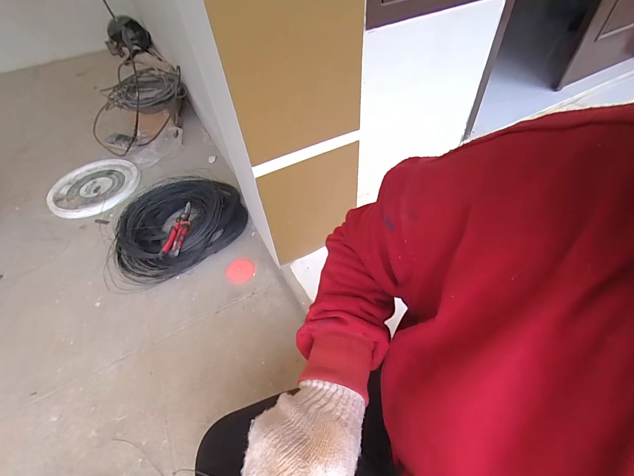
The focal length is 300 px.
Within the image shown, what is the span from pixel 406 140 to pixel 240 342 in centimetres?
156.2

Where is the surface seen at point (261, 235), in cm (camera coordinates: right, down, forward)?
(-15.9, -0.6, 85.7)

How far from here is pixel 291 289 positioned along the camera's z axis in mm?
752

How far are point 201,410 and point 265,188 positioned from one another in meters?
0.467

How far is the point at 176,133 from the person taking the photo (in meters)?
1.184

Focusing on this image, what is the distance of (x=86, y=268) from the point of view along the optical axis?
2.774ft

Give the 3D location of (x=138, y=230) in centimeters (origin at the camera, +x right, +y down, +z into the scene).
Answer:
(-50.2, -2.1, 83.3)

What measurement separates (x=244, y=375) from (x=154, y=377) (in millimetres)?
199

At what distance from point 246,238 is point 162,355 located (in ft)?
1.200

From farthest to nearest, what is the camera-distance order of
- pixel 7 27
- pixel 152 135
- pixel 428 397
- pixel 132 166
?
pixel 7 27 > pixel 152 135 > pixel 132 166 > pixel 428 397

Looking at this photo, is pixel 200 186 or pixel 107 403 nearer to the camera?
pixel 107 403

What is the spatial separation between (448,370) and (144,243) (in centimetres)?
85.3

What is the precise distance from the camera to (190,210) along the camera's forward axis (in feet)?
2.936

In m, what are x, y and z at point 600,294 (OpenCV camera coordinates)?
(0.132, 0.026, 0.137)

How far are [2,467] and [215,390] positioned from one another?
395mm

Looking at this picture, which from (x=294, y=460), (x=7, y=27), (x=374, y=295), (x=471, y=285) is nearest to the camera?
(x=471, y=285)

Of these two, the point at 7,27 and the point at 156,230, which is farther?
the point at 7,27

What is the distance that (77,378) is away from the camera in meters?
0.655

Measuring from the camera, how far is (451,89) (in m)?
1.479

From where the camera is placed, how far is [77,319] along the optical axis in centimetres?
74.3

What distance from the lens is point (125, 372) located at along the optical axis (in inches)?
25.91

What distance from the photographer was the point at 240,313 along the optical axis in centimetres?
72.8

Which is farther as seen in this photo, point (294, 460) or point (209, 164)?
point (209, 164)
